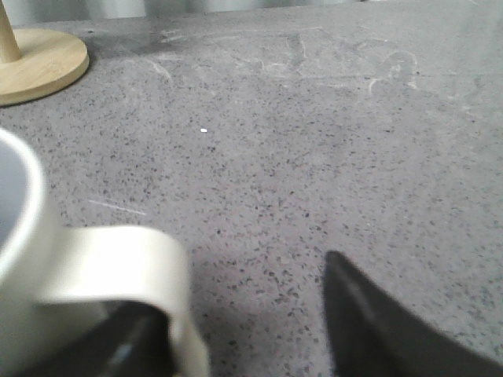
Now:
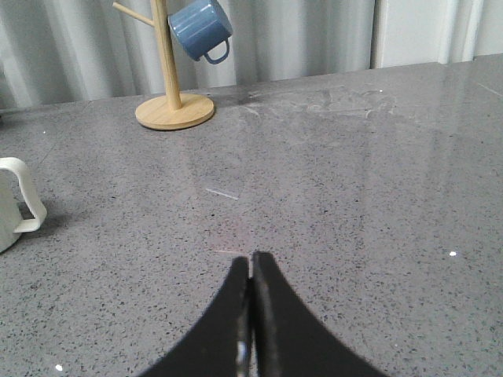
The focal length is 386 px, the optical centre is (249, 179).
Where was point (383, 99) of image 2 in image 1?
[394, 57]
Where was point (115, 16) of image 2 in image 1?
out of view
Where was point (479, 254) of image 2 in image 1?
out of view
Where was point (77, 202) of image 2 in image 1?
out of view
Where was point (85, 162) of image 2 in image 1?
out of view
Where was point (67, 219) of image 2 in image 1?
out of view
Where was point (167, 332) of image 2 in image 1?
out of view
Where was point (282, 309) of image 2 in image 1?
on the gripper
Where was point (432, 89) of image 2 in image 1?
[470, 42]
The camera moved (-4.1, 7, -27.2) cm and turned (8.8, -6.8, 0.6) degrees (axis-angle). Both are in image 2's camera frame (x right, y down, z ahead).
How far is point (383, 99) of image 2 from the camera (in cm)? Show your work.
Match in image 1: (394, 57)
Lens distortion: small
With the camera's turn undone = (394, 57) rotated by (-8.8, 6.8, -0.6) degrees = (441, 113)
Parallax in x = 441 - 383 = 58 px
Pixels from centre = 441 - 249 = 192 px
Depth = (focal length × move right - pixels from centre × move ahead) / parallax = (386 × (-4.1) - 192 × (-27.2)) / 58 = (-1582.6 - (-5222.4)) / 58 = 3639.8 / 58 = 62.8 cm
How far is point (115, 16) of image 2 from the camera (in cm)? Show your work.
Match in image 1: out of view, so can't triangulate
Estimated depth ≈ 67.8 cm
